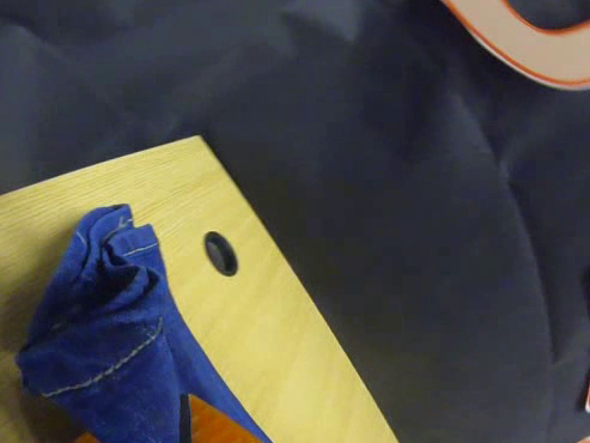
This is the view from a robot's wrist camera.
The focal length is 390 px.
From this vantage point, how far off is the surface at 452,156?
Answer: 44.9 cm
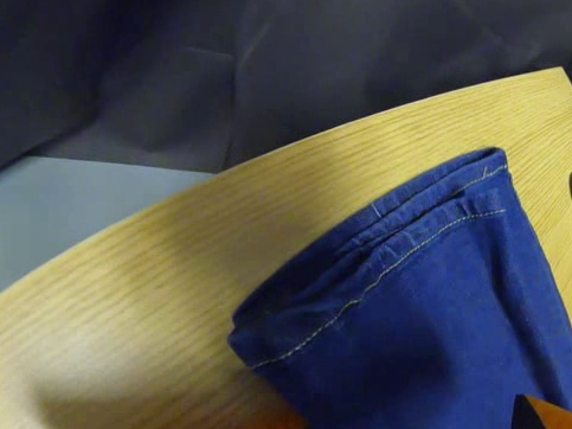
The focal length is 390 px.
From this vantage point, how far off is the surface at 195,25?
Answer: 55.7 cm
